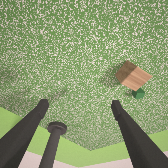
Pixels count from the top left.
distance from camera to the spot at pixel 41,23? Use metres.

Roughly 0.163 m.

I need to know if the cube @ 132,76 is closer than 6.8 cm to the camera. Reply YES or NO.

NO.

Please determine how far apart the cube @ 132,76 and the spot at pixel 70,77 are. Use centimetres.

I get 15.8 cm.

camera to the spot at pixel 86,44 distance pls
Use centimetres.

18.2 cm.

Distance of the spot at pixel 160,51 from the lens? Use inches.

It's about 7.3 in away.

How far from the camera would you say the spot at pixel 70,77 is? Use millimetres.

Approximately 230 mm.

